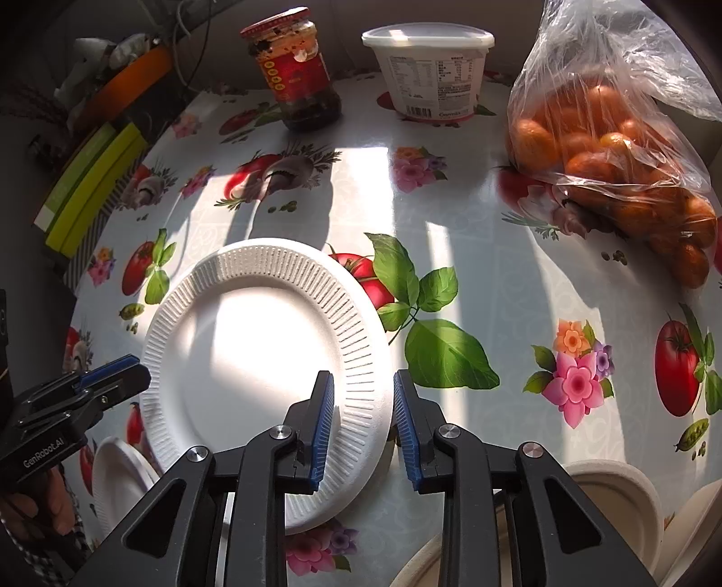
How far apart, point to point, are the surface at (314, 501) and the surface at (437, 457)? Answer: around 7.5 cm
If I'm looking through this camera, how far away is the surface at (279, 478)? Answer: around 6.3 cm
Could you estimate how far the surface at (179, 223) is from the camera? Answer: around 23.7 cm
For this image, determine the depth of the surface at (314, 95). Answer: around 21.0 cm
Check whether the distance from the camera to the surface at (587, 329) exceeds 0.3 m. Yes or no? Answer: no
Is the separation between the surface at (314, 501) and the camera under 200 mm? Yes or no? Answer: yes
